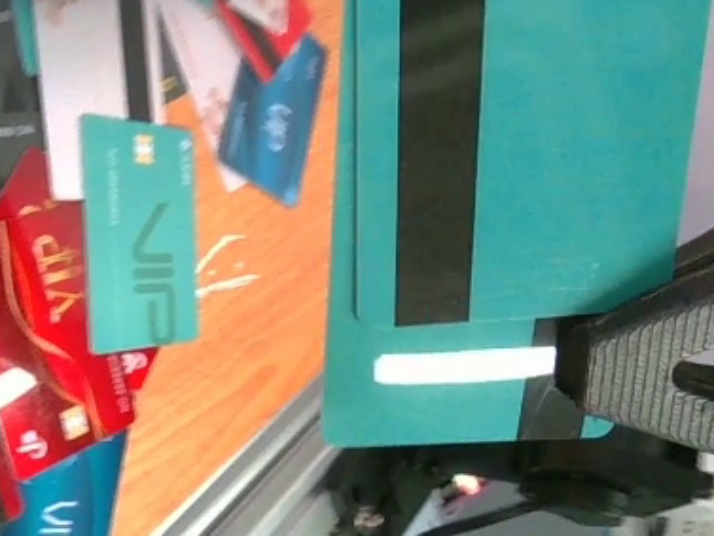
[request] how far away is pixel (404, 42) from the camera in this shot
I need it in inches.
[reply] Roughly 4.3 in from the viewpoint.
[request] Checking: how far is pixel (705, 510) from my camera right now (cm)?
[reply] Estimated at 34.2 cm.
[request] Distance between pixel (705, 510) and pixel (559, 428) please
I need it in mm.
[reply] About 257 mm apart.
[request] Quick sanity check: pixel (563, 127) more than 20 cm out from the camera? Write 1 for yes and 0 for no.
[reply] 0
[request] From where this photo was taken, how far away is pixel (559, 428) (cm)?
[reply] 13.2 cm, roughly.
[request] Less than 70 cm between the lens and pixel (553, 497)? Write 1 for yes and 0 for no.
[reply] 1
